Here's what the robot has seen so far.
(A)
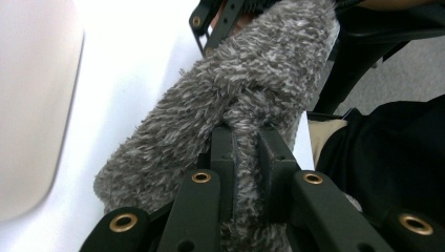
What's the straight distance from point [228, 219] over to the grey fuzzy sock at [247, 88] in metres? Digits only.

0.052

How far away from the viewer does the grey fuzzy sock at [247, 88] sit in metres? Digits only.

0.097

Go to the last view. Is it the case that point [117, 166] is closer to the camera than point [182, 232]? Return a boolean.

false

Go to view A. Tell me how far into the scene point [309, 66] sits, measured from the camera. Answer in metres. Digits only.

0.097

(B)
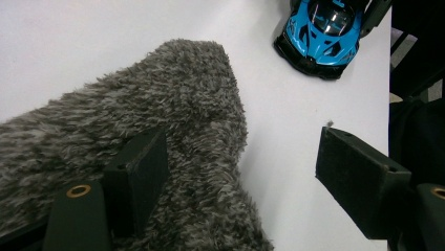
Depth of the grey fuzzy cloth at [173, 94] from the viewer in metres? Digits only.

0.103

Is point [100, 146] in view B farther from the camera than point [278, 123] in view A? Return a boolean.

false

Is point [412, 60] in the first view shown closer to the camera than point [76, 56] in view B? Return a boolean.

false

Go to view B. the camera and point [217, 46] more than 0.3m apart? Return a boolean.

false

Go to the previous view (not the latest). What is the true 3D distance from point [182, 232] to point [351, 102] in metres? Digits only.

1.288

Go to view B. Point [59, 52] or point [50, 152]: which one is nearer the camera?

point [50, 152]

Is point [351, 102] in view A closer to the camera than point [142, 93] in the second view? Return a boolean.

false

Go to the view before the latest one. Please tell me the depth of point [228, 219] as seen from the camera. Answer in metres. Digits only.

0.079

